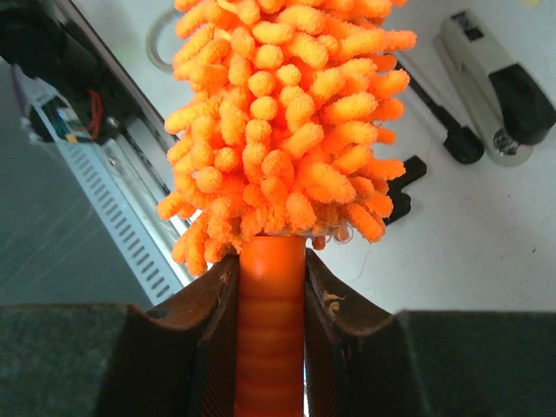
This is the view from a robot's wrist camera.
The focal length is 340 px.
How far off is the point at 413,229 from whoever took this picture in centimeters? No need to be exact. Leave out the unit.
32
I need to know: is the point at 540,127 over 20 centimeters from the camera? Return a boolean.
True
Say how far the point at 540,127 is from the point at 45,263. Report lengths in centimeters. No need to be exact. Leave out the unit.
52
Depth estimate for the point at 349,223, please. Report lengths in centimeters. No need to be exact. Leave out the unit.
13
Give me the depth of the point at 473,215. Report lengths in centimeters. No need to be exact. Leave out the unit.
31
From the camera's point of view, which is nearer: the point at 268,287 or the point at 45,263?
point at 268,287
